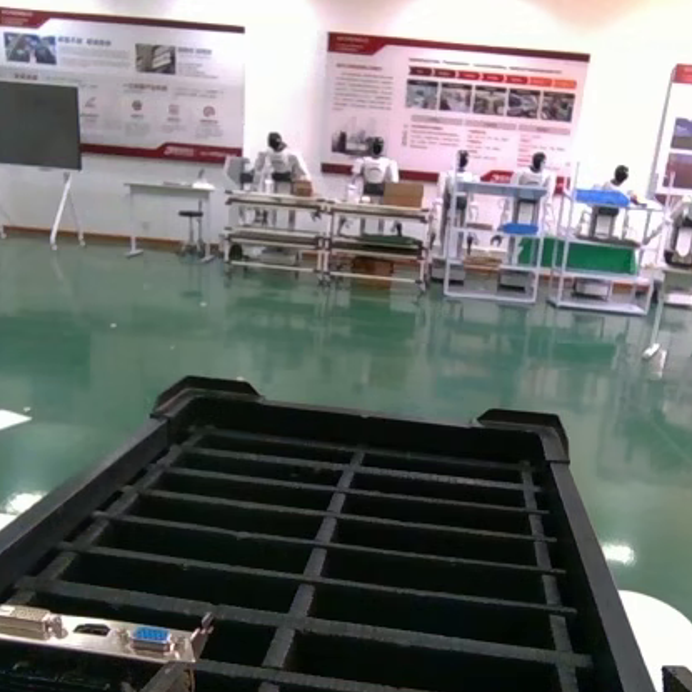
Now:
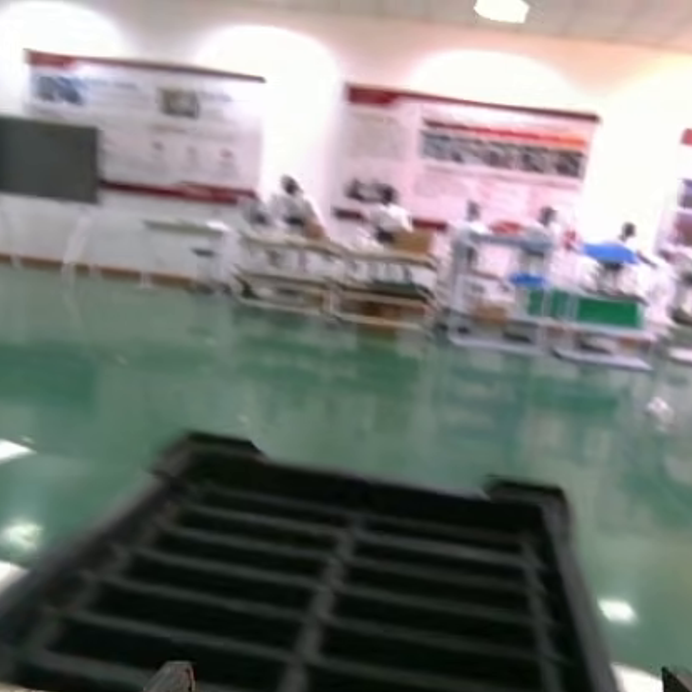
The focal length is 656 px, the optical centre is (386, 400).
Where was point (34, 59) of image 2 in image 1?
[5, 17]
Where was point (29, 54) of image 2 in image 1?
out of view
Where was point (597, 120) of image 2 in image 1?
[588, 60]
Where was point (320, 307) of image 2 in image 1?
[313, 265]
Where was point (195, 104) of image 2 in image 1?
[174, 59]
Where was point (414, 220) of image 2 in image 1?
[403, 172]
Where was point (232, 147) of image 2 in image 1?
[214, 103]
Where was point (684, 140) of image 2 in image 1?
[677, 77]
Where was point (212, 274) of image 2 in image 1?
[201, 236]
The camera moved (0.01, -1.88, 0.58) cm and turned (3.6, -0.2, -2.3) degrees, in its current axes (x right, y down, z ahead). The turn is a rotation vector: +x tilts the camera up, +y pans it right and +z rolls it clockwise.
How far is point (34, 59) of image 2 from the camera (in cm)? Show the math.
Same point in image 1: (5, 17)
Lens distortion: small
Corrected for the turn = (5, 17) rotated by (-3.6, 0.2, 2.3) degrees = (35, 57)
Shift in y = 57 - 59 = -2 px, too small to triangulate
Depth: about 648.2 cm
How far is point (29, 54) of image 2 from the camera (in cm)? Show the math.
Same point in image 1: out of view, so can't triangulate
Depth: about 647.5 cm
